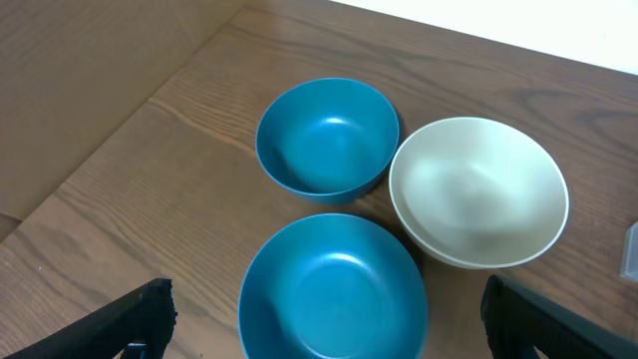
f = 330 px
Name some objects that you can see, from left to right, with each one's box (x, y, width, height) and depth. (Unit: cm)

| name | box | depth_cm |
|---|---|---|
| blue bowl | [238, 213, 190, 146] | 34.8 |
| blue bowl | [255, 78, 145, 126] | 45.0 |
| white bowl | [390, 117, 179, 151] | 38.5 |

